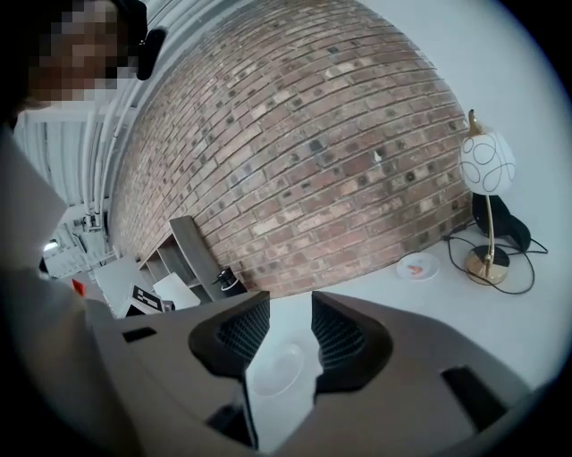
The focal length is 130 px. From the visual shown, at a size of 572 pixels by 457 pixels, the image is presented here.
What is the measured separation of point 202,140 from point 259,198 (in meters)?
0.411

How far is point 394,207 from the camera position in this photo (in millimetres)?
404

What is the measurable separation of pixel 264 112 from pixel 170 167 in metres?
0.619

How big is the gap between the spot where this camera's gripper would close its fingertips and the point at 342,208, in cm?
40.9

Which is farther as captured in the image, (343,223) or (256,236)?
(256,236)

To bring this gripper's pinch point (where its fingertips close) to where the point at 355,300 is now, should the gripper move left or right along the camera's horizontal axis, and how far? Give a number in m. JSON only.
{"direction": "right", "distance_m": 0.051}

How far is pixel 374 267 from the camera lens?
47.2 centimetres

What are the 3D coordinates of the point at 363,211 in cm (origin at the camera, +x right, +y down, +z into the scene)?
(25.5, -5.1, 43.5)

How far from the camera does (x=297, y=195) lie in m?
0.475

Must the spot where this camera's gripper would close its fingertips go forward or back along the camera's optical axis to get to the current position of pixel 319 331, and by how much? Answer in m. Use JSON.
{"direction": "back", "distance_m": 0.021}

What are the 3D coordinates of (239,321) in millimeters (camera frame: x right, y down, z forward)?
(-30, 57, 68)

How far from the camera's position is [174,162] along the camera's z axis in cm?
57.4

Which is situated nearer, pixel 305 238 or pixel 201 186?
pixel 305 238

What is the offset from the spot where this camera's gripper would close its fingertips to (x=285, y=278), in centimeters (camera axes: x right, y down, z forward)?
(-1.2, 18.4, 47.3)

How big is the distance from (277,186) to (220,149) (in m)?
0.310

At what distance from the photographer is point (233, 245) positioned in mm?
600

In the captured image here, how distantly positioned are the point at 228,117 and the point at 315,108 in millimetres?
357

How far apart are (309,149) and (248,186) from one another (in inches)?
10.55

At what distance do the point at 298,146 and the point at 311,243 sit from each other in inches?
13.92

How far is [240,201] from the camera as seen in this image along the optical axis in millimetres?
534

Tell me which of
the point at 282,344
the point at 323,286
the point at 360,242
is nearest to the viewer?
the point at 282,344

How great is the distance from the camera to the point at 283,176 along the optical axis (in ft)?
1.536

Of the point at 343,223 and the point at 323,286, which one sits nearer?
the point at 343,223

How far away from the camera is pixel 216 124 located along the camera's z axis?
472 millimetres

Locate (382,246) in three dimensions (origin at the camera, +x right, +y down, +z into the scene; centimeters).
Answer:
(34.5, 7.8, 44.7)

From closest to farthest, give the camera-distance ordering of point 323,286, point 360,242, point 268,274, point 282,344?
1. point 282,344
2. point 360,242
3. point 323,286
4. point 268,274

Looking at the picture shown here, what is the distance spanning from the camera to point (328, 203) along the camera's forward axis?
0.457 metres
